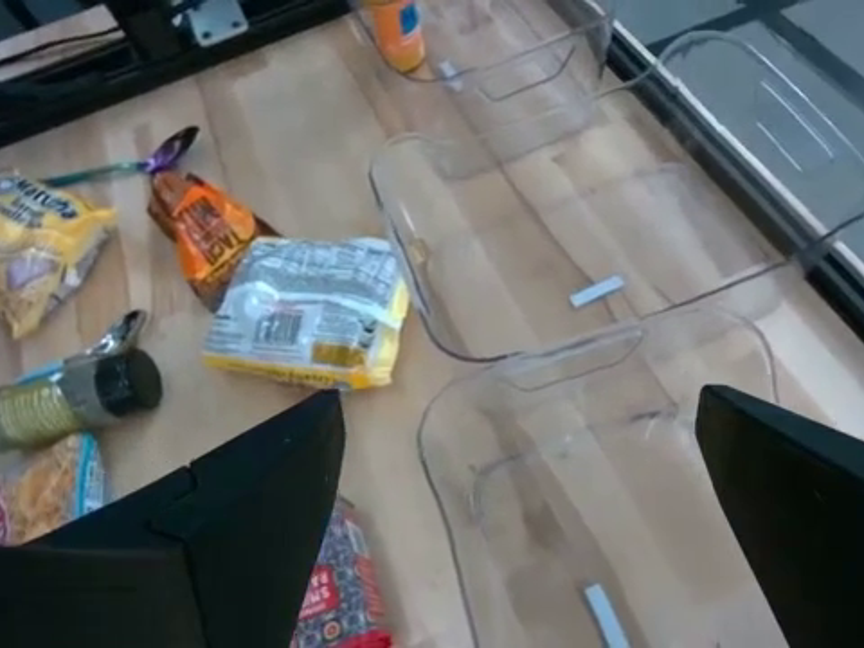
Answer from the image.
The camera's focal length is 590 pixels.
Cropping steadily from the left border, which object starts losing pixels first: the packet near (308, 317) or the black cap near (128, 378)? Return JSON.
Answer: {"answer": "the black cap"}
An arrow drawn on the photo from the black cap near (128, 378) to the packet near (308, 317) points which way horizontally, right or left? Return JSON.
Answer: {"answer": "right"}
